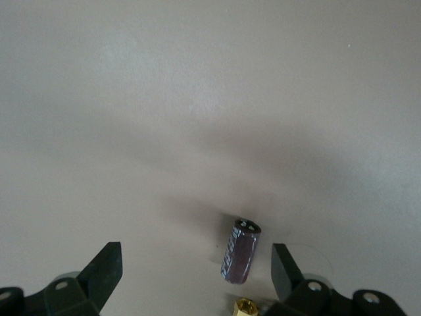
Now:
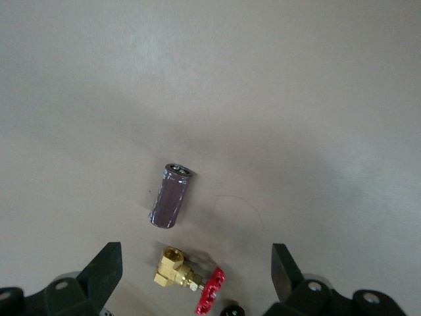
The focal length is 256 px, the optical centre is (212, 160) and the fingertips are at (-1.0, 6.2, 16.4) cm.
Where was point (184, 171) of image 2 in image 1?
[252, 227]
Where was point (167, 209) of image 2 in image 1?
[239, 265]
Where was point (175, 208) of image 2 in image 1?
[247, 263]
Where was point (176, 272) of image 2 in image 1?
out of view
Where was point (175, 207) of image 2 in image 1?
[247, 262]
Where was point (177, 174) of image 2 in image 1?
[247, 231]
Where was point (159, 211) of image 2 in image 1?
[231, 267]
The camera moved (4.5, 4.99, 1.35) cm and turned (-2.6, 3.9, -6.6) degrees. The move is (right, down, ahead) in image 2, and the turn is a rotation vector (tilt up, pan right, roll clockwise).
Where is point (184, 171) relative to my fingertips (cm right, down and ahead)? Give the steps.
In image 1: (252, 227)
Lens distortion: small
Without the rotation = (252, 227) rotated by (2.6, -3.9, 6.6) degrees = (227, 217)
Shift in y = 217 − 171 = 46 px
Pixels from centre = 217 − 160 = 57 px
Depth = (focal length × move down − pixels from centre × move ahead) ÷ shift = (256 × 4.99 − 57 × 1.35) ÷ 46 = (1277.44 − 76.95) ÷ 46 = 1200.49 ÷ 46 = 26.1 cm
Right of the camera = (x − centre x) × depth ÷ focal length = (184 − 212) × 26.1 ÷ 256 = -2.9 cm
Down from the camera = (y − centre y) × depth ÷ focal length = (171 − 160) × 26.1 ÷ 256 = 1.1 cm
Offset = (right, down, depth) − fingertips = (-2.9, 1.1, 26.1) − (-1.0, 6.2, 16.4) = (-1.9, -5.1, 9.7) cm
Would closing now pinch that exact spot? no
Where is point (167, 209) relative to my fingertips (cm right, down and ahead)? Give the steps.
In image 1: (239, 265)
Lens distortion: small
Without the rotation = (239, 265) rotated by (2.6, -3.9, 6.6) degrees = (210, 253)
Shift in y = 253 − 209 = 44 px
Pixels from centre = 253 − 160 = 93 px
Depth = (focal length × move down − pixels from centre × move ahead) ÷ shift = (256 × 4.99 − 93 × 1.35) ÷ 44 = (1277.44 − 125.55) ÷ 44 = 1151.89 ÷ 44 = 26.2 cm
Right of the camera = (x − centre x) × depth ÷ focal length = (167 − 212) × 26.2 ÷ 256 = -4.6 cm
Down from the camera = (y − centre y) × depth ÷ focal length = (209 − 160) × 26.2 ÷ 256 = 5.0 cm
Offset = (right, down, depth) − fingertips = (-4.6, 5.0, 26.2) − (-1.0, 6.2, 16.4) = (-3.6, -1.2, 9.8) cm
Would closing now pinch that exact spot? no
